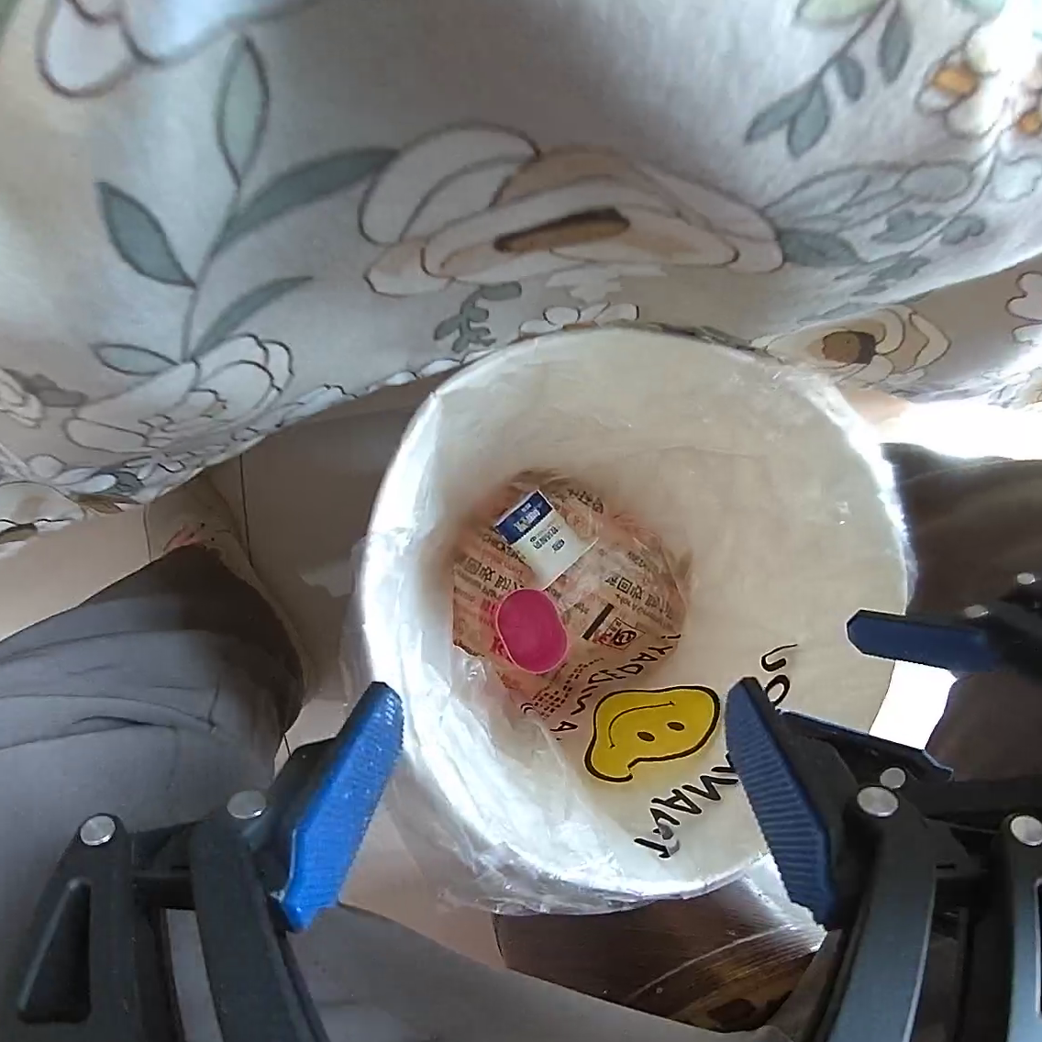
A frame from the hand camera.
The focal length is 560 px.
the pink round cap grasp width ... 54 millimetres
deeper of the white round bin and the floral cloth ... the white round bin
distance the floral cloth near (379, 170) to the printed wrapper near (636, 602) ... 416 millimetres
estimated depth of the printed wrapper ... 462 millimetres
the pink round cap z-depth ... 444 millimetres
range the white round bin near (801, 507) to the pink round cap near (529, 629) ... 239 millimetres
